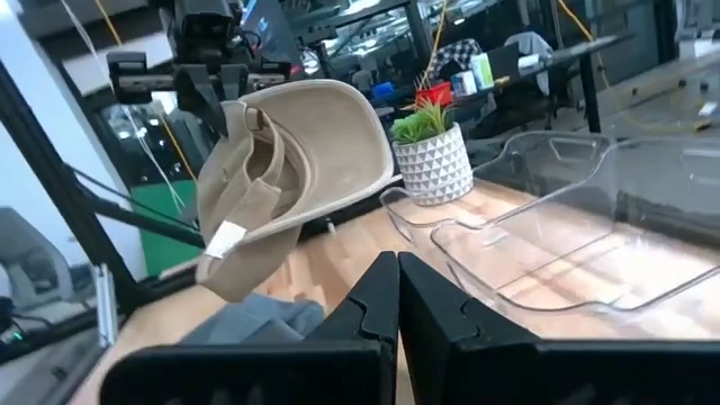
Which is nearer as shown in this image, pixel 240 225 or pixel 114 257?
pixel 240 225

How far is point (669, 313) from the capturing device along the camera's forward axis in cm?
29.6

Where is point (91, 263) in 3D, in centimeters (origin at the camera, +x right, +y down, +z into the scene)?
(-50.5, 10.7, 66.1)

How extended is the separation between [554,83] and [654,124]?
91.3 centimetres

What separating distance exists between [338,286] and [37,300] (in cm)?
285.2

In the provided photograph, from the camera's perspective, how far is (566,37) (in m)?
3.654

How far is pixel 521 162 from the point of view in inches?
24.74

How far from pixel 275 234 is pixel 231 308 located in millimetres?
227

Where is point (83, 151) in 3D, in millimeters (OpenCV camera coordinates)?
(-2427, -464, 3092)

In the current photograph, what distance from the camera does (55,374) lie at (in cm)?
56.7

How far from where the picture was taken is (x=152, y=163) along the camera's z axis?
3.437m

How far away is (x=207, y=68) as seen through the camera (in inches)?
15.40

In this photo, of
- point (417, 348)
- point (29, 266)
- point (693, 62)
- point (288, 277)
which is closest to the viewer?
point (417, 348)

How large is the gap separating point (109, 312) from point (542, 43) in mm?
3865

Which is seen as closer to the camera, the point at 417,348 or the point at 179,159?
the point at 417,348

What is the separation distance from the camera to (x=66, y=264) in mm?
2415

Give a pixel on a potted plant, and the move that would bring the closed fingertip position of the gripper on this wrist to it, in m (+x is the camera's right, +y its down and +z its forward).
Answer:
(432, 152), offset (0.105, -0.113, 0.542)

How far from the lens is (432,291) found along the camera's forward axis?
78mm
